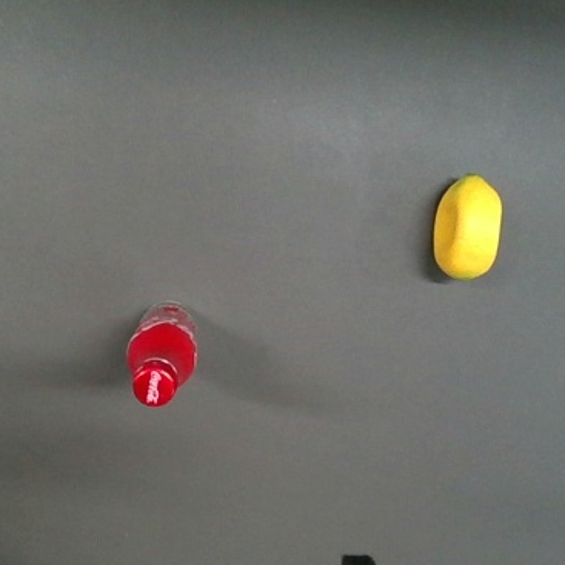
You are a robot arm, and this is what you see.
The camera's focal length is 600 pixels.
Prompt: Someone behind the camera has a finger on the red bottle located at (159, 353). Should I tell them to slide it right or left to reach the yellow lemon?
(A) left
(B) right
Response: (B) right

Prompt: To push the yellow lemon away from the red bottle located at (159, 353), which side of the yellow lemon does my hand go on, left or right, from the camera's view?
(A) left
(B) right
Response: (A) left

